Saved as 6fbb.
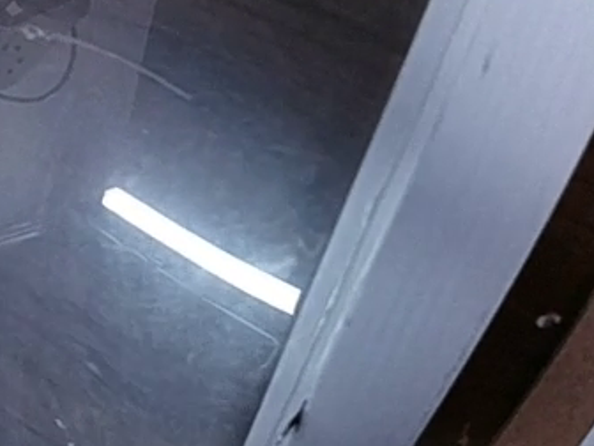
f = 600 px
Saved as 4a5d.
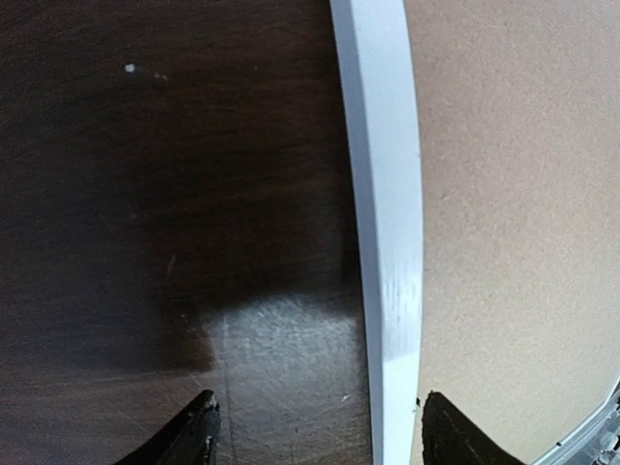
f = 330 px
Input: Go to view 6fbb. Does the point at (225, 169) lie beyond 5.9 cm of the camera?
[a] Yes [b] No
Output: a
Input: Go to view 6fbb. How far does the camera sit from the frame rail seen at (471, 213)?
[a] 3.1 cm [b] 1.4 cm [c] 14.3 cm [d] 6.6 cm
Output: d
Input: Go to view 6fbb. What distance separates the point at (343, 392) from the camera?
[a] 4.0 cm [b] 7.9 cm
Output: b
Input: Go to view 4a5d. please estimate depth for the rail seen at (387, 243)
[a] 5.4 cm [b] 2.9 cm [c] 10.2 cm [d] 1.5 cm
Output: c
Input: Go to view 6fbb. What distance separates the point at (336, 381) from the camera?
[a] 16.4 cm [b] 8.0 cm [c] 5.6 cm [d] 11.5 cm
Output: b
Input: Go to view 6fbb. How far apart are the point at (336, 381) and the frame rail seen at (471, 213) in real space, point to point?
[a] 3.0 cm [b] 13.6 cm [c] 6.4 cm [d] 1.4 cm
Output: a
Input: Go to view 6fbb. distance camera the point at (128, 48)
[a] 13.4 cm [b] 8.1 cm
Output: b
